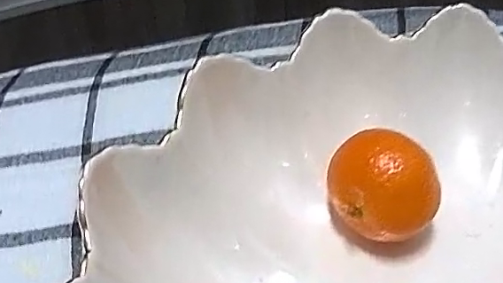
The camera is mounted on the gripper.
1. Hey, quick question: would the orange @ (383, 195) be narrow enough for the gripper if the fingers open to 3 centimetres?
Nope
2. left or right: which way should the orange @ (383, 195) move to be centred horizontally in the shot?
left
